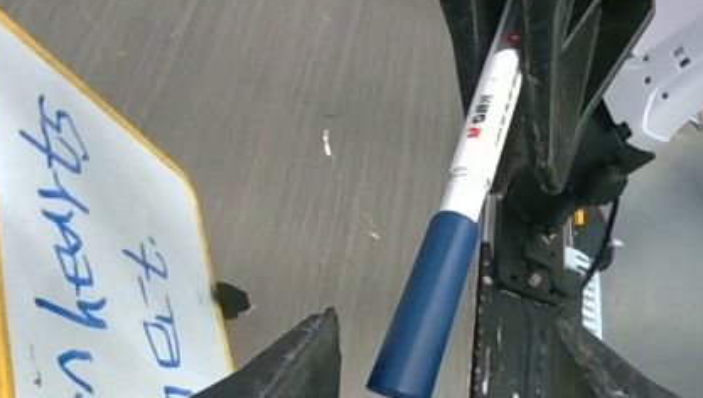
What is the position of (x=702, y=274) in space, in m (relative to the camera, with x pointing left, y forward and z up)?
(-0.376, 0.735, -0.080)

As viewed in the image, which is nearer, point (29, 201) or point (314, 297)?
point (29, 201)

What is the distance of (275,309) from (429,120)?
0.831ft

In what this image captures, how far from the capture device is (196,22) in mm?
625

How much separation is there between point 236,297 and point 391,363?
36.3 cm

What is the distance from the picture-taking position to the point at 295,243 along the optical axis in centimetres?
55.2

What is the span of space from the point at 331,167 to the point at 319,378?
483 millimetres

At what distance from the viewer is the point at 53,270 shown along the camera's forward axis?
30.8 centimetres

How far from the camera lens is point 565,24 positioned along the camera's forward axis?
0.186m

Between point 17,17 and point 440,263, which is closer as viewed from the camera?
point 440,263

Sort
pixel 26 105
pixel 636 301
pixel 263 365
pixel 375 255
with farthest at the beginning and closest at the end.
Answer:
1. pixel 636 301
2. pixel 375 255
3. pixel 26 105
4. pixel 263 365

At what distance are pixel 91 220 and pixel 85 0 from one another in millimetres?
293

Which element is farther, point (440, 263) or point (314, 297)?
point (314, 297)

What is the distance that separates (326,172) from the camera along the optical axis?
59.9 cm

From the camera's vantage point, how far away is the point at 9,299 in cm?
27.2

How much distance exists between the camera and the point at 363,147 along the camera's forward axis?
63.1 centimetres

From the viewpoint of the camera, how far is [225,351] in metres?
0.455

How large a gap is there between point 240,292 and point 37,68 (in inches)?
7.46

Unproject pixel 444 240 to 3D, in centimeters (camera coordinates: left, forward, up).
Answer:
(-1.9, 14.7, -0.8)

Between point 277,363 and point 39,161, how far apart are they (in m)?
0.251

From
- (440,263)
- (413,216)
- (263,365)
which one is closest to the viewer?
(263,365)

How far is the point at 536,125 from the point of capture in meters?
0.180

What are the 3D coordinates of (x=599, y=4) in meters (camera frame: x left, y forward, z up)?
(-0.073, 0.210, 0.058)
